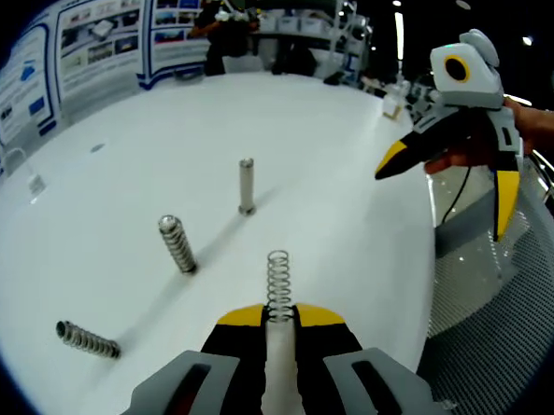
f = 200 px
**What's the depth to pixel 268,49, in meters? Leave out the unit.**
2.364

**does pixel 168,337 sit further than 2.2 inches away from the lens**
Yes

